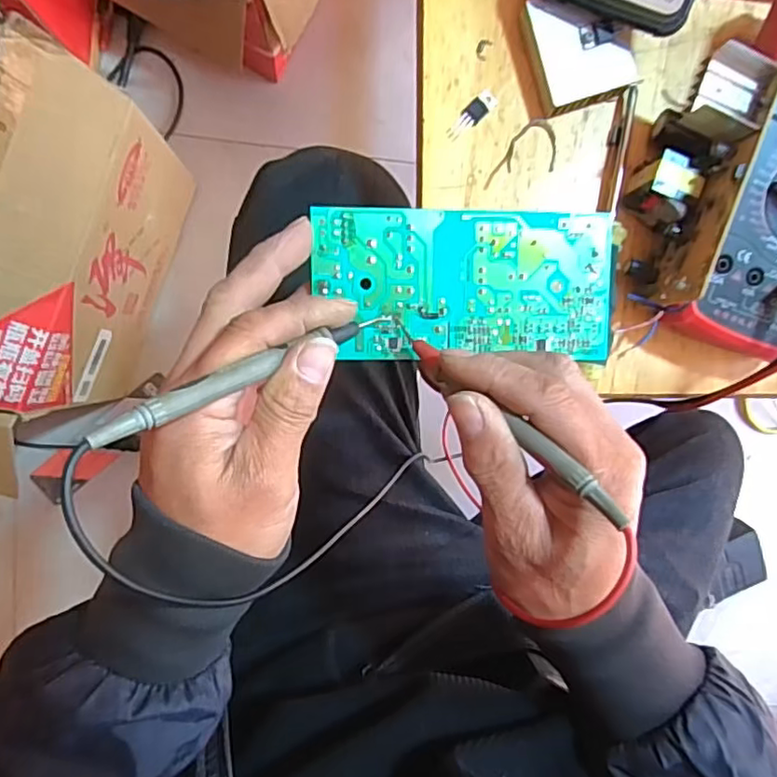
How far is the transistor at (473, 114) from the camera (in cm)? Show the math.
Endpoints: (492, 94), (450, 138)
Actual size: about 3.3 cm
Size in pixels = sqrt((492 - 450)^2 + (138 - 94)^2) = 61 px
Focal length: about 610 px
Depth = focal length * actual size / size in pixels = 610 * 3.3 / 61 = 33.0 cm
